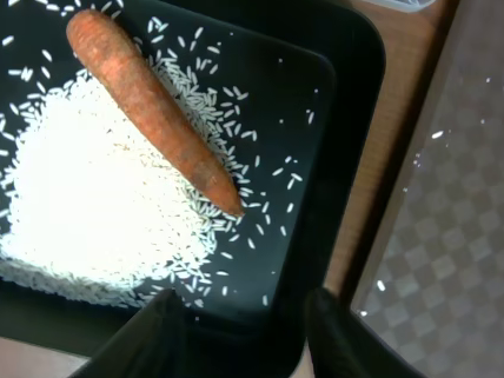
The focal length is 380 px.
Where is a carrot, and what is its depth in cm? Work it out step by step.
Position in the image: (103, 46)
Opposite edges: (76, 14), (241, 213)
Apparent size = √((241 − 76)² + (213 − 14)²) = 259 px
Real size ≈ 12.6 cm
Distance from the camera = focal length × real size ÷ apparent size = 380 × 12.6 ÷ 259 = 18.5 cm
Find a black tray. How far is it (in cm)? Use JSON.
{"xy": [270, 22], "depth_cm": 20.2}
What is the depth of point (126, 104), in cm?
18.4
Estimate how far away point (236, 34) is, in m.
0.21
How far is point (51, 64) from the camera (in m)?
0.20
